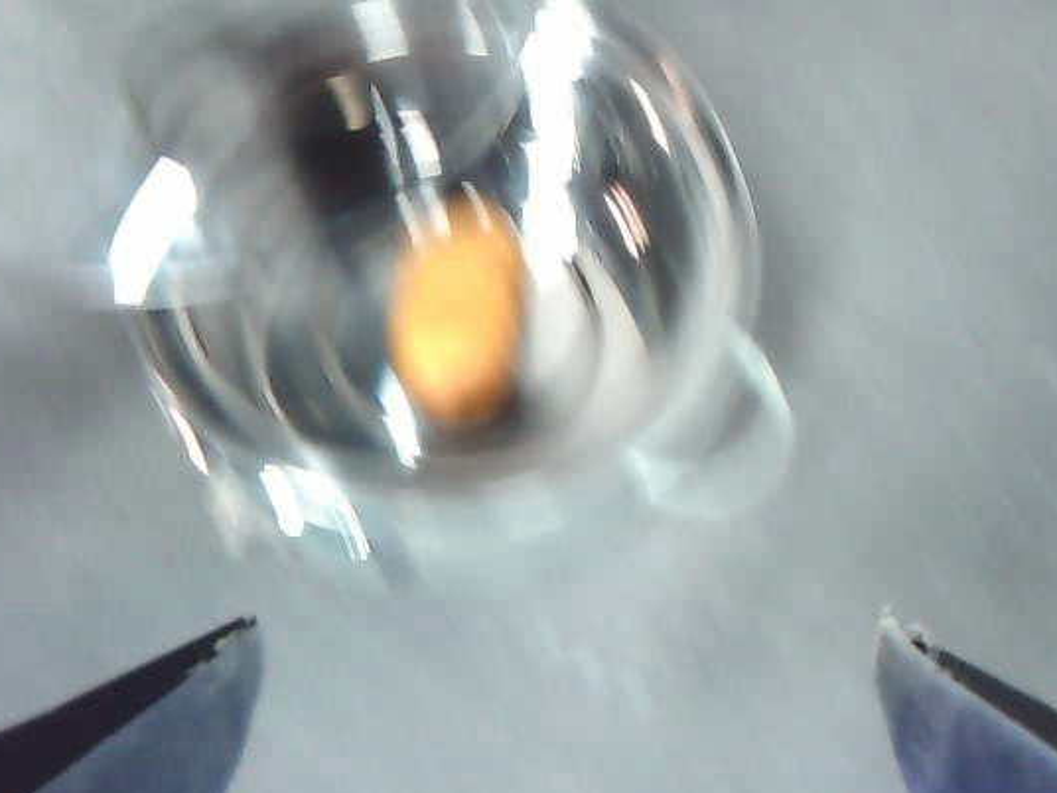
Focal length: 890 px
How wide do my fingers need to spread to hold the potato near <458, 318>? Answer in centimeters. About 6.0 cm.
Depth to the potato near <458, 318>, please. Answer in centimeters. 38.3 cm, roughly.
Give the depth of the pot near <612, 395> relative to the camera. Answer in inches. Maybe 17.0 in.
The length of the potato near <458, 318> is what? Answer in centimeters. It comes to about 11.4 cm.
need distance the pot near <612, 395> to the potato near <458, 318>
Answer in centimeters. Best guess: 8.9 cm.
